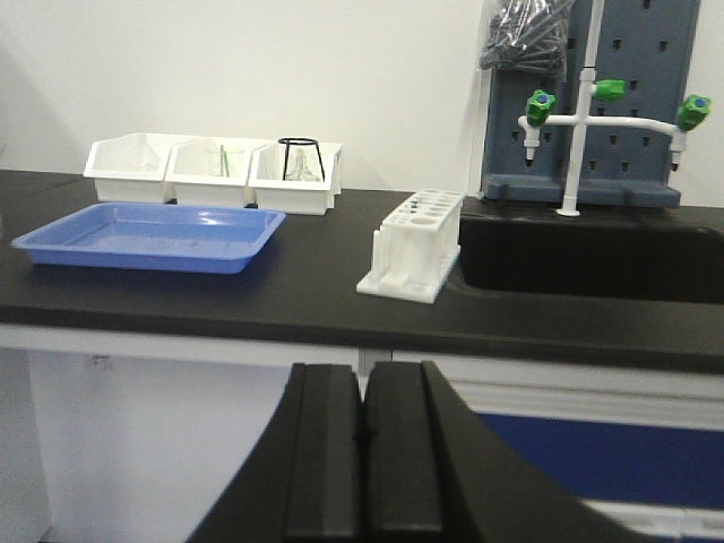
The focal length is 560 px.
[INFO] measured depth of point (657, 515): 67 cm
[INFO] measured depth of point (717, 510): 66 cm
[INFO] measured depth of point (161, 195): 109 cm
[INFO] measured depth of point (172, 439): 112 cm
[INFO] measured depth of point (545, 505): 7 cm
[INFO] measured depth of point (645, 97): 118 cm
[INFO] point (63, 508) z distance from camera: 120 cm
